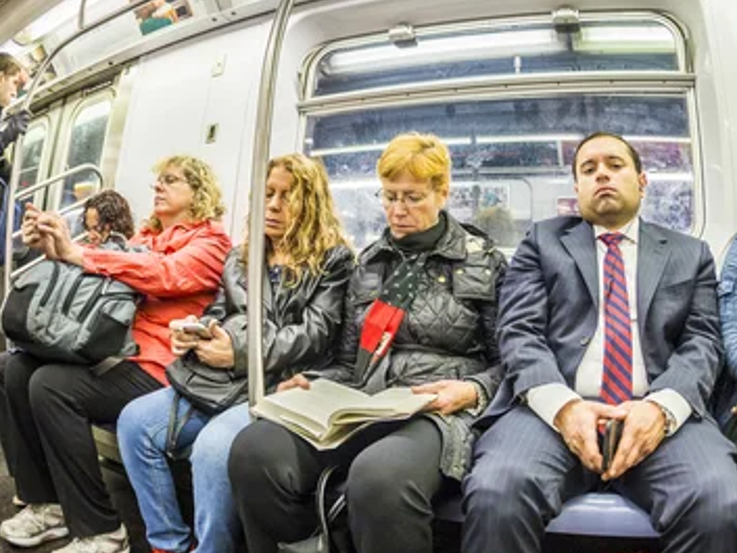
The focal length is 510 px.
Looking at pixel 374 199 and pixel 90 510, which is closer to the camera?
pixel 90 510

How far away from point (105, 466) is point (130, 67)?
1.81m

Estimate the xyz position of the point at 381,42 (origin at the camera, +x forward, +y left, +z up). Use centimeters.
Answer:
(232, -7, 107)

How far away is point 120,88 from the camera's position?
7.21ft

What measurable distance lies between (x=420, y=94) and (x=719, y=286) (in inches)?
61.4

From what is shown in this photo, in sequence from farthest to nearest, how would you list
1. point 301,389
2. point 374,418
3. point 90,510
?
1. point 90,510
2. point 301,389
3. point 374,418

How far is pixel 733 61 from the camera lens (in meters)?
1.90

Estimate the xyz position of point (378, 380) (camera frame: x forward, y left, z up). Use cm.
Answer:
(159, -5, -32)

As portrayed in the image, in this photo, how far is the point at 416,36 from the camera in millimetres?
2223

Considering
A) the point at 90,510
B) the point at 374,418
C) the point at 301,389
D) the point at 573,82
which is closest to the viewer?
the point at 374,418

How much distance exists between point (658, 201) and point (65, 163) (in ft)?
8.43

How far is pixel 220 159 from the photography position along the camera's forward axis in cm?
218

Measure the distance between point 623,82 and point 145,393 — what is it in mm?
2308

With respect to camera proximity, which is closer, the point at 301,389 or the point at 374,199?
the point at 301,389

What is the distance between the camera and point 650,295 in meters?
1.37

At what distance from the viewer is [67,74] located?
7.41 ft

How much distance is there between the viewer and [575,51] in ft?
7.29

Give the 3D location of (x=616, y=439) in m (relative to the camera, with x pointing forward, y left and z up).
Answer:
(1.15, -0.60, -0.39)

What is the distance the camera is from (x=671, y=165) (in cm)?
210

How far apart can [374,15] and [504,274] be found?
1331mm

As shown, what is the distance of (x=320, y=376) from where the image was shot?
1.72 meters

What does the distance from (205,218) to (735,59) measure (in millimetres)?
2253
